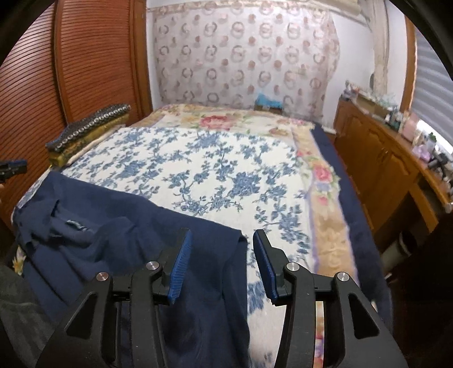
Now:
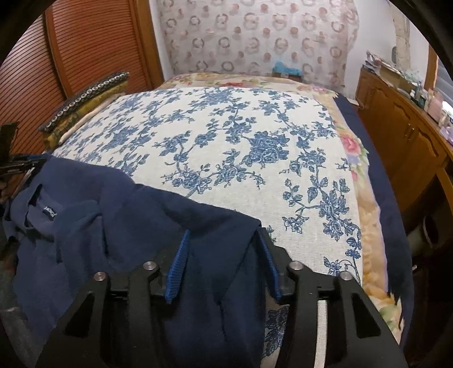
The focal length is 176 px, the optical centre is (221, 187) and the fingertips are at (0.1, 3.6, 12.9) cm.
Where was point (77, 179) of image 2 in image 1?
[102, 200]
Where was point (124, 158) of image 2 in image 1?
[139, 187]
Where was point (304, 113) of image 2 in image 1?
[274, 155]
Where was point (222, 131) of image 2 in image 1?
[213, 172]
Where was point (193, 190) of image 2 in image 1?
[196, 213]
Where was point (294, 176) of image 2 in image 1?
[262, 204]
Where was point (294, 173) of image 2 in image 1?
[263, 202]
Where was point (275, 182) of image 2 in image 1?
[249, 208]
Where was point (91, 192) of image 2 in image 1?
[119, 212]
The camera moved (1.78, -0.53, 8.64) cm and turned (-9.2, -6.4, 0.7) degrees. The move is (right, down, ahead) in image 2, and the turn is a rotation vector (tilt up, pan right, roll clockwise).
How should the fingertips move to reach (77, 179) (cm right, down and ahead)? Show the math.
Same point in image 1: (102, 200)
Lens distortion: too large to triangulate
Depth by eye ≈ 16.5 cm
Right of the camera ≈ -18.2 cm
Down from the camera ≈ -1.0 cm
Offset = (right, down, depth) − fingertips = (-18.2, -1.0, 16.5) − (0.1, 3.6, 12.9) = (-18.3, -4.6, 3.6) cm
Between the fingers? no
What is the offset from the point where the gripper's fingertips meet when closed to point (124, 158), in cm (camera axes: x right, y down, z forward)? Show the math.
Same point in image 1: (139, 187)
Lens distortion: too large to triangulate
Depth by eye ≈ 20.7 cm
Right of the camera ≈ -13.1 cm
Down from the camera ≈ -4.0 cm
Offset = (right, down, depth) − fingertips = (-13.1, -4.0, 20.7) − (0.1, 3.6, 12.9) = (-13.2, -7.6, 7.8) cm
Between the fingers? no
